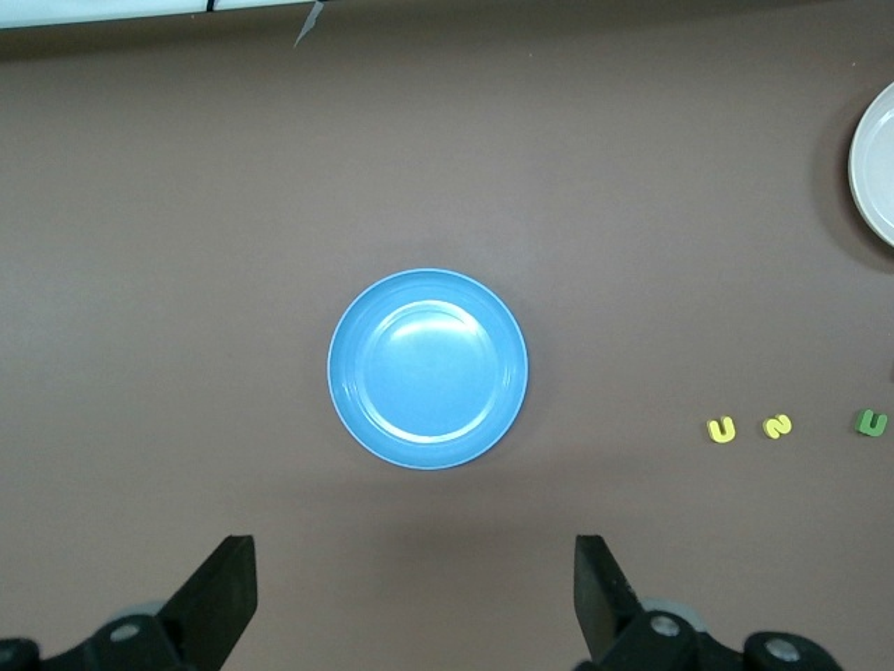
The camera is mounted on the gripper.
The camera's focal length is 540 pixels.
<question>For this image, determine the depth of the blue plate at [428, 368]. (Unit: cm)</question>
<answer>roughly 55.0cm</answer>
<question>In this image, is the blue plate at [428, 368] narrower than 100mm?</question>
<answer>no</answer>
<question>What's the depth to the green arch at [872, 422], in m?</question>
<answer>roughly 0.537m</answer>
